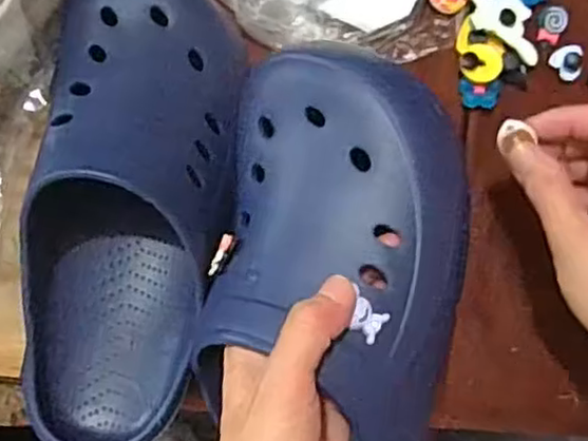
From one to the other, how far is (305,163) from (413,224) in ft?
0.193

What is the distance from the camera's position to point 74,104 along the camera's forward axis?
1.179ft

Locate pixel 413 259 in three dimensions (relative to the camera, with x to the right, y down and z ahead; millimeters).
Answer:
(53, 17, 321)

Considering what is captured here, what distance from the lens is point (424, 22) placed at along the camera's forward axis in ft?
1.435

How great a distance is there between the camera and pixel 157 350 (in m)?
0.386

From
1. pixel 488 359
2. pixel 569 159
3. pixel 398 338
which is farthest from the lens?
pixel 488 359

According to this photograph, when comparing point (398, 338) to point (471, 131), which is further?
point (471, 131)

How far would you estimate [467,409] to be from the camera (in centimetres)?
41.9

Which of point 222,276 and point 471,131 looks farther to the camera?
point 471,131

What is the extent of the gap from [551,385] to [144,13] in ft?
1.003

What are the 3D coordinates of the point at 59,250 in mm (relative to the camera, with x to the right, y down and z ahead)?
(-126, 16, 393)

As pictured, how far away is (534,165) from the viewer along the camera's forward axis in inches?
13.72

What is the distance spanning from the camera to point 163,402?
14.65 inches

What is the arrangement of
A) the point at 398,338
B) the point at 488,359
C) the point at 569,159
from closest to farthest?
the point at 398,338 → the point at 569,159 → the point at 488,359

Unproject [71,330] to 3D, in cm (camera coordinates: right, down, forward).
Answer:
(-11.9, 5.9, 38.8)

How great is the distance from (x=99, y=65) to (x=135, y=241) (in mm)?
95

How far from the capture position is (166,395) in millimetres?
372

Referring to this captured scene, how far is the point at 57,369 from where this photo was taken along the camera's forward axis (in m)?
0.384

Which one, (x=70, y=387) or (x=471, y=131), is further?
(x=471, y=131)

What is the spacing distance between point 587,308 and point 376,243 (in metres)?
0.103

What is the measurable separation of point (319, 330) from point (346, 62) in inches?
5.20

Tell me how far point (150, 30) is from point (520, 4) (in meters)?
0.218

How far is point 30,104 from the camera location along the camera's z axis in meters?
0.377
